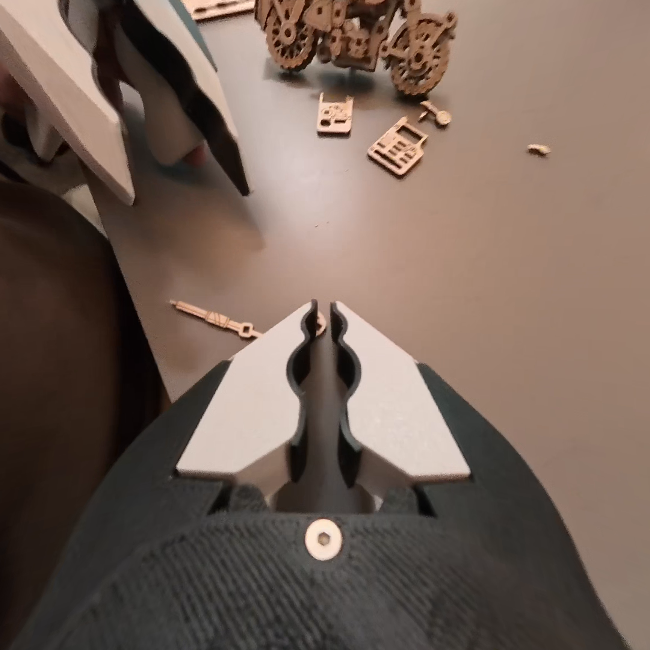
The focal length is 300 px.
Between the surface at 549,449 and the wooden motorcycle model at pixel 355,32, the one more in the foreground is the surface at 549,449.
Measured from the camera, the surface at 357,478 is 7.5 cm away.
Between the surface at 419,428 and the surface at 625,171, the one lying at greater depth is the surface at 625,171.
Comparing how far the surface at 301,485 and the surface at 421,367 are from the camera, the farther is the surface at 301,485.
